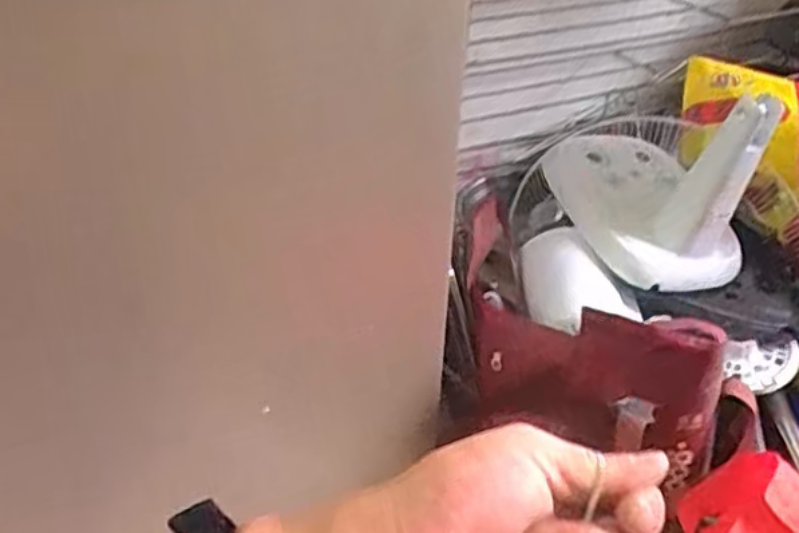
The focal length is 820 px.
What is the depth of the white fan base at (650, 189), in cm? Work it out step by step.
Edges: (540, 162), (760, 162)
Real span ~ 23.9 cm
Apparent span = 760 - 540 = 220 px
Distance = focal length * real span / apparent span = 820 * 23.9 / 220 = 89.1 cm
